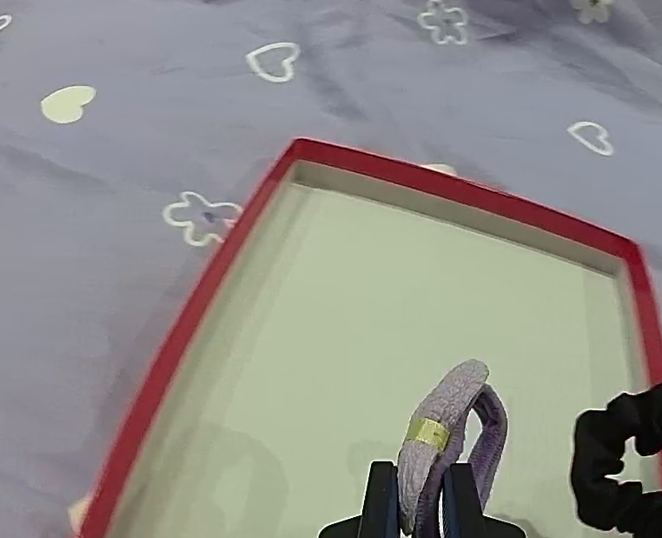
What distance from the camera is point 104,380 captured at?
199 mm

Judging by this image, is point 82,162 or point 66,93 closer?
point 82,162

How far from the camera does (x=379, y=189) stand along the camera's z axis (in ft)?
1.006

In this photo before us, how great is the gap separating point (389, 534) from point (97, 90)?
1.085 ft

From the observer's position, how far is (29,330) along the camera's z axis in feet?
0.680

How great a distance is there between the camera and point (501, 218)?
0.299 m

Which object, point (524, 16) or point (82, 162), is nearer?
point (82, 162)

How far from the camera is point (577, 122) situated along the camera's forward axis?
374 millimetres

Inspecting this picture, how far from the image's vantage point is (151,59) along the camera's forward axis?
0.345 meters

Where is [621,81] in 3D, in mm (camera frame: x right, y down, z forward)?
(247, -176, 405)

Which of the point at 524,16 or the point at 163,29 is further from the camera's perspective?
the point at 524,16

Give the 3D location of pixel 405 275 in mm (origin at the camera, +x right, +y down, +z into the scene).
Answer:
(37, 3, 271)

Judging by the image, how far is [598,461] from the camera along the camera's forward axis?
0.137 metres

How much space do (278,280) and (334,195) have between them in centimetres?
7.7

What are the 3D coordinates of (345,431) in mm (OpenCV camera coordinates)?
(5, 63, 203)

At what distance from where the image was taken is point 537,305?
0.888 ft

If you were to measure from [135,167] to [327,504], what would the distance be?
205mm

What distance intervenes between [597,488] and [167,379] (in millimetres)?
152

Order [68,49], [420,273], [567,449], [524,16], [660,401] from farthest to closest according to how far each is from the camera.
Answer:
1. [524,16]
2. [68,49]
3. [420,273]
4. [567,449]
5. [660,401]

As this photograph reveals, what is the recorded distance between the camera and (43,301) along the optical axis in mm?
218

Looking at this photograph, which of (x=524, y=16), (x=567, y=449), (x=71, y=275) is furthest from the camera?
(x=524, y=16)

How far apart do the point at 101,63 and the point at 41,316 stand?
0.683ft
